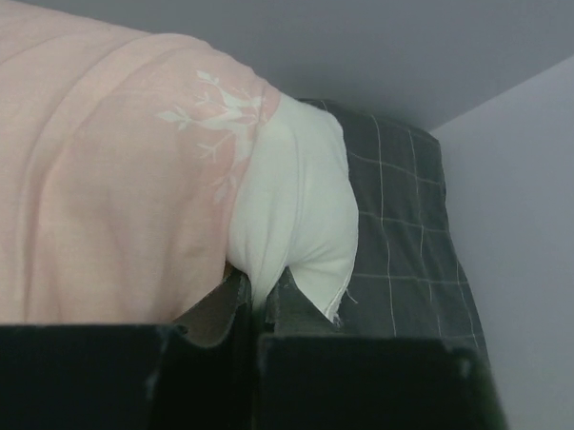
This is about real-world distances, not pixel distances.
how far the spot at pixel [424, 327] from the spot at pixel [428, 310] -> around 3.3 cm
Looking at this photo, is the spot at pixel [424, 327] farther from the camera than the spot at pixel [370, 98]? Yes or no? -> no
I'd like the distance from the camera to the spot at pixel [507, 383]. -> around 62.3 cm
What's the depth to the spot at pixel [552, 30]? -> around 55.0 cm
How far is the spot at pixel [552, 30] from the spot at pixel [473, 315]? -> around 45.7 cm
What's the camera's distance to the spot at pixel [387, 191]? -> around 57.7 cm
